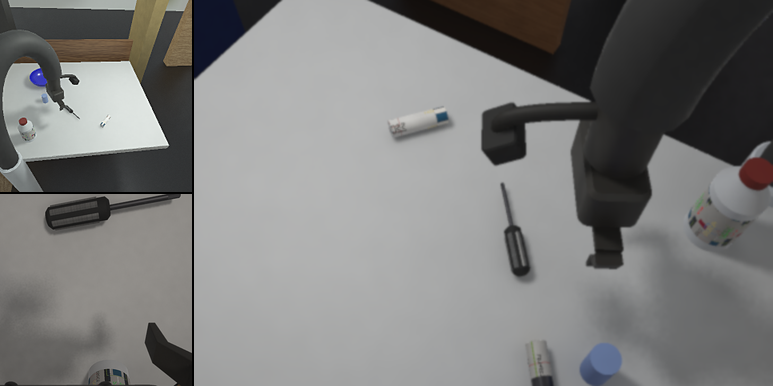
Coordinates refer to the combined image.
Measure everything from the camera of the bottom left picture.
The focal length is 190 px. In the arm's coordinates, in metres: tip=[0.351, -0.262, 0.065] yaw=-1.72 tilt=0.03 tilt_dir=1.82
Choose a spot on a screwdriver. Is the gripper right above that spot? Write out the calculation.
Screwdriver: pixel (91, 210)
Where the gripper would land: (78, 271)
Error right in the image ≈ 0.014 m
Error up in the image ≈ 0.064 m
Image right, in the arm's axes = (cos(yaw), sin(yaw)) = (cos(-1.72), sin(-1.72)) = (-0.149, -0.989)
Image up, in the arm's axes = (-sin(yaw), cos(yaw)) = (0.989, -0.149)
Move = error right × image right + error up × image up = 0.014 × (-0.149, -0.989) + 0.064 × (0.989, -0.149) = (0.061, -0.023) m
New position = tip + move = (0.351, -0.262) + (0.061, -0.023) = (0.412, -0.285) m
Length of the move = √(0.061² + (-0.023)²) = 0.065 m
Lined up (within 0.02 m)? 0.065 ≥ 0.02, so no
